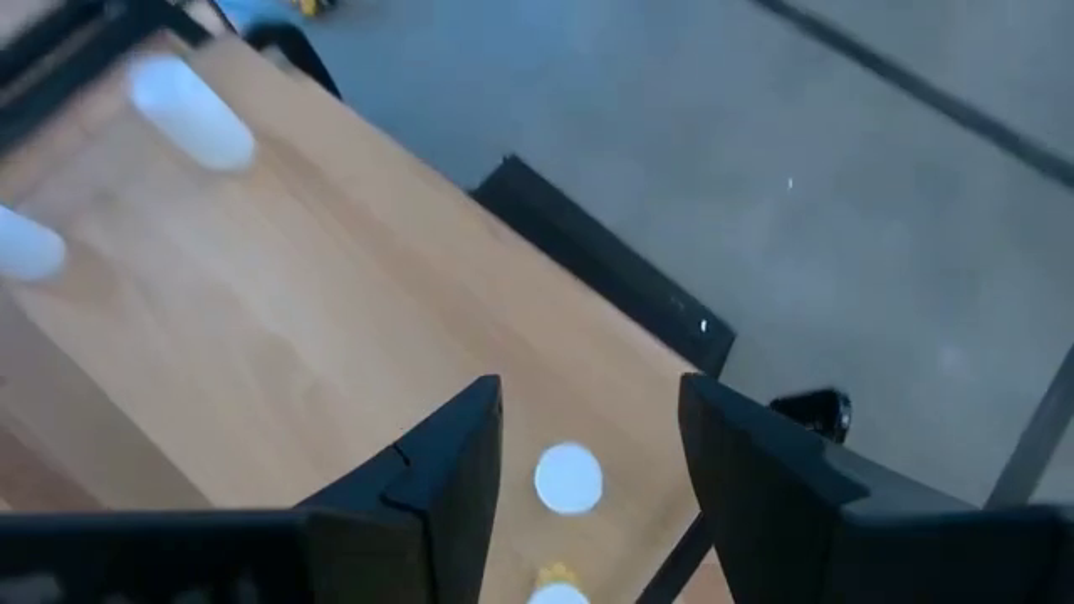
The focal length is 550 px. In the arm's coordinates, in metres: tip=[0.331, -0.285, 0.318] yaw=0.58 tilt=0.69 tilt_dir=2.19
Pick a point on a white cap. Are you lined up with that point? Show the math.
White cap: pixel (568, 479)
Going straight down, the gripper lands at: (578, 450)
Offset right in the picture ≈ -0.006 m
Offset up in the picture ≈ -0.014 m
Picture right, in the arm's axes = (cos(yaw), sin(yaw)) = (cos(0.58), sin(0.58)) = (0.836, 0.548)
Picture up, in the arm's axes = (-sin(yaw), cos(yaw)) = (-0.548, 0.836)
Move = offset right × picture right + offset up × picture up = -0.006 × (0.836, 0.548) + (-0.014) × (-0.548, 0.836) = (0.003, -0.015) m
Goal = tip + move = (0.331, -0.285) + (0.003, -0.015) = (0.334, -0.300) m
Length of the move = √(0.003² + (-0.015)²) = 0.015 m
Lined up (within 0.02 m)? 0.015 < 0.02, so yes
